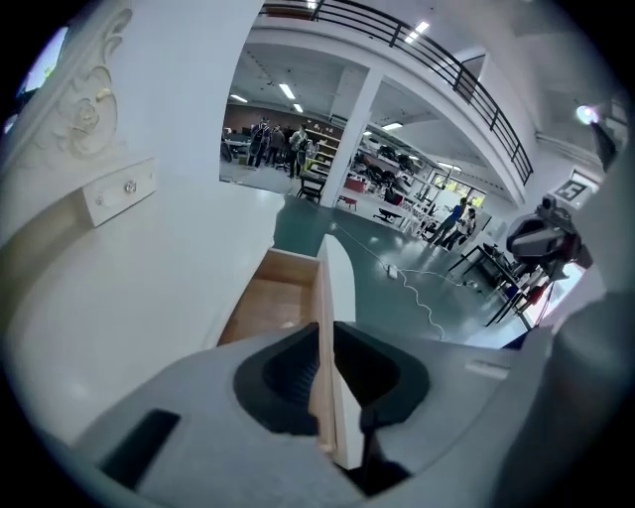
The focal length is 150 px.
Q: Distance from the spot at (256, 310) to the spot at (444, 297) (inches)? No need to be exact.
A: 95
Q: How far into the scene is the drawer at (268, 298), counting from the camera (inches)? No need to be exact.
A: 12
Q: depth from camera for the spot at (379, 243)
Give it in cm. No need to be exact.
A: 234
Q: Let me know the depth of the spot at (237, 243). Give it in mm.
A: 210
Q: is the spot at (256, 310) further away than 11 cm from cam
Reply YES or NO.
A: YES
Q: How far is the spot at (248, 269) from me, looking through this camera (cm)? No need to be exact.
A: 18
